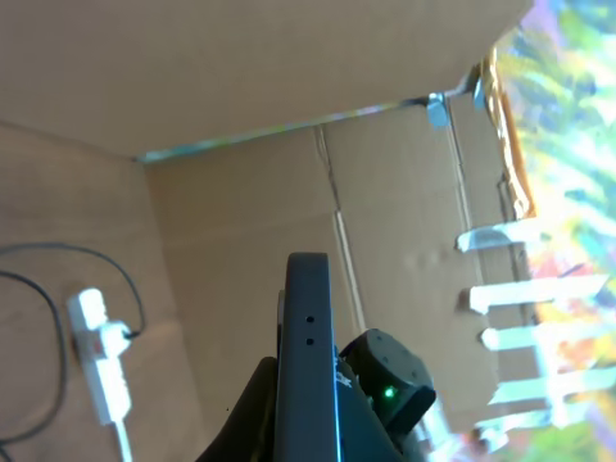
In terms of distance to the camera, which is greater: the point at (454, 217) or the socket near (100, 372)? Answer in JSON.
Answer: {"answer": "point at (454, 217)"}
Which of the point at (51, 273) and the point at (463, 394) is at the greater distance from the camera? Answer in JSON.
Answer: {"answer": "point at (463, 394)"}
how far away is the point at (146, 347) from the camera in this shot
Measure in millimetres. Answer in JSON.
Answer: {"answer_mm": 836}
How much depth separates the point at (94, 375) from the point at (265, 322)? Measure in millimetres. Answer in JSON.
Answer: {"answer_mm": 391}
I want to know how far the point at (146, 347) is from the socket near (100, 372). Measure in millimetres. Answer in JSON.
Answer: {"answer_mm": 207}
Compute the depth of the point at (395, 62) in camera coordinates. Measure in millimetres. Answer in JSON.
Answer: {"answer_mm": 677}
